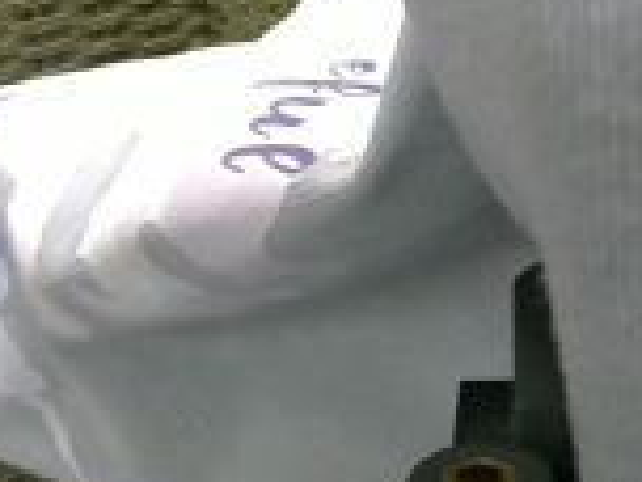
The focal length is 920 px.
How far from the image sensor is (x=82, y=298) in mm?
140

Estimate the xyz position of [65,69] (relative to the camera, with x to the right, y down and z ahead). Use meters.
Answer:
(-0.114, -0.079, 0.464)

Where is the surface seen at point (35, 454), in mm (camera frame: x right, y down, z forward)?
(-43, 34, 156)

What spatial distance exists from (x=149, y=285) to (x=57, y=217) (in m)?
0.02

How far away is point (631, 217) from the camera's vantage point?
58 millimetres

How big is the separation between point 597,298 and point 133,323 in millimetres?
90

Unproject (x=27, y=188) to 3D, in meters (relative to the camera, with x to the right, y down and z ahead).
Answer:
(-0.042, -0.008, 0.149)

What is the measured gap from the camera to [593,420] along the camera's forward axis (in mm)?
66

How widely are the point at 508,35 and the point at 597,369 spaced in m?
0.02

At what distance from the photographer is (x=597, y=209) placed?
60 mm

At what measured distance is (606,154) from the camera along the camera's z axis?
58mm

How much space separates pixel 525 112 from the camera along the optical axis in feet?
0.20

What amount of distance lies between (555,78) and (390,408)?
0.07 m

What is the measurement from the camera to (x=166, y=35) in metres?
0.49

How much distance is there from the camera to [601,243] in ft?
0.20

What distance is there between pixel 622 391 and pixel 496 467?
0.049 feet

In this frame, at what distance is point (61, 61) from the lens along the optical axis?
462 mm
